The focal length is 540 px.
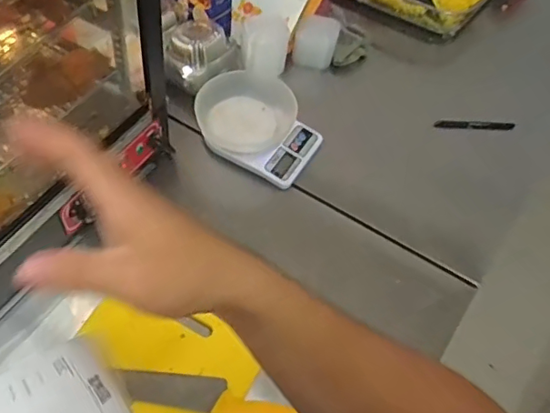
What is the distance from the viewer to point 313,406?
1.233 feet

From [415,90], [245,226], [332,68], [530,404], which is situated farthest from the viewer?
[530,404]

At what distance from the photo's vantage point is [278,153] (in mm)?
955

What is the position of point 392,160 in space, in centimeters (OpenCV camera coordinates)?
(29.1, -12.1, 149.4)

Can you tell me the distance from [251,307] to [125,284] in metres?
0.078

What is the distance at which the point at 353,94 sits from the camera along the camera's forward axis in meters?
1.493

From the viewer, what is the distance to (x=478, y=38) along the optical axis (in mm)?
1225

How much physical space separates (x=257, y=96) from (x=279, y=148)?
125mm

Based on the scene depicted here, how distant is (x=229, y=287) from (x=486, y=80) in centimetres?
108.6

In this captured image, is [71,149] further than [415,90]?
No

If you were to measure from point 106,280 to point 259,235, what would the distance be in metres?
0.697

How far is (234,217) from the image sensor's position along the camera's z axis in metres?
0.993

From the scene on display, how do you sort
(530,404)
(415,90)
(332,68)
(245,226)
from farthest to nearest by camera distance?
1. (530,404)
2. (415,90)
3. (332,68)
4. (245,226)

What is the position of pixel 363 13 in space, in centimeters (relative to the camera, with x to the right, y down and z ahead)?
(18.5, -43.0, 125.1)

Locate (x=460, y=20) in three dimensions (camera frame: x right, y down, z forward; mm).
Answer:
(362, -379, 1187)

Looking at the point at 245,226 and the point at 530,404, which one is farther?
the point at 530,404

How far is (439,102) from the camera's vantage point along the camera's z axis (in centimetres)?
131.6

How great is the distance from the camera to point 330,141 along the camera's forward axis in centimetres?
157.8

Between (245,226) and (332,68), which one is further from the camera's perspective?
(332,68)

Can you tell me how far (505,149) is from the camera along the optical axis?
129.4 cm

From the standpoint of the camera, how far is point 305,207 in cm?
94.6

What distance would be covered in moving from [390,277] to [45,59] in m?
0.642

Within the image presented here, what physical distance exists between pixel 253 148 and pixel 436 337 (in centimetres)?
41.4
